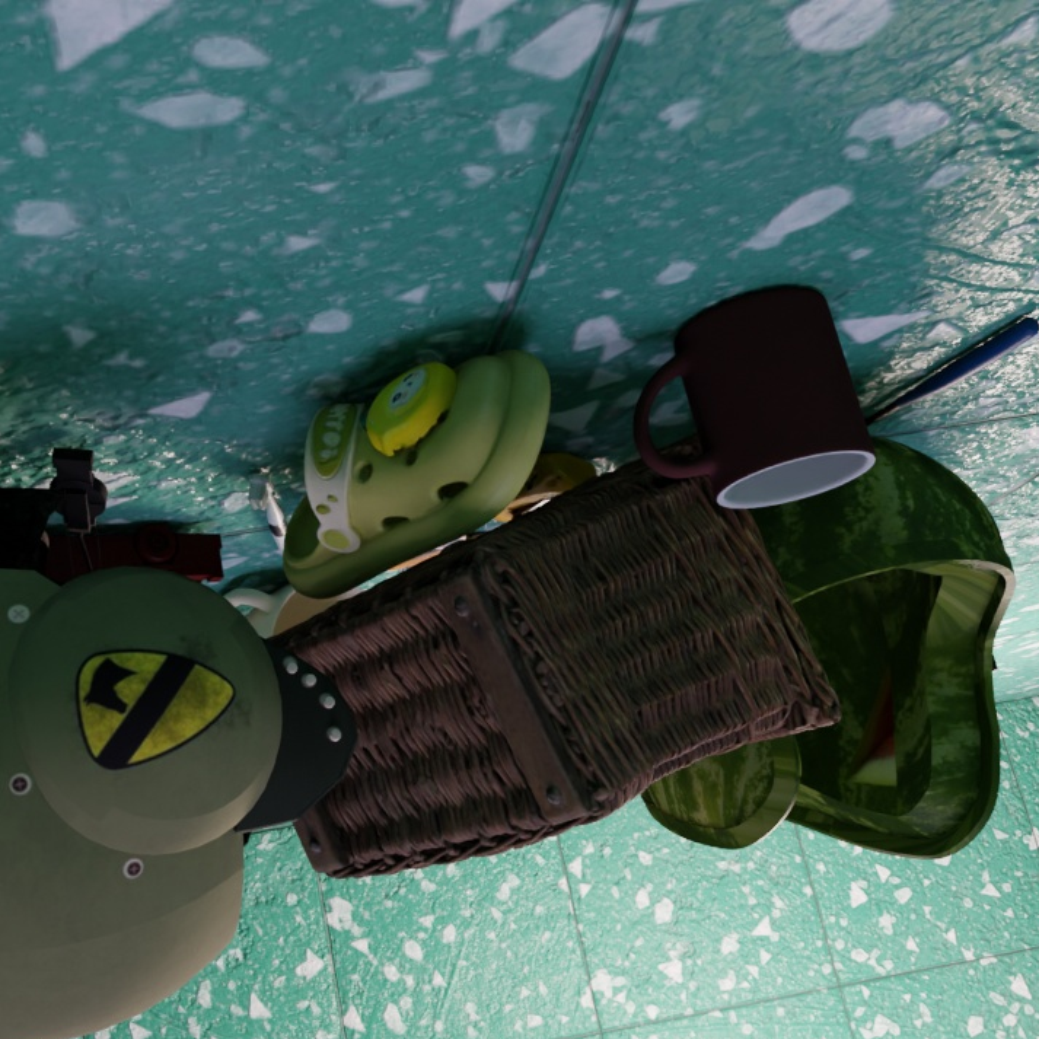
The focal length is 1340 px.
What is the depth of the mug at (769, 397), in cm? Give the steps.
Edges: (635, 441), (849, 371)
Physical size: about 10.6 cm
Size in the image = sqrt((849 - 635)^2 + (441 - 371)^2) = 225 px
Distance = focal length * physical size / size in the image = 1340 * 10.6 / 225 = 63.1 cm
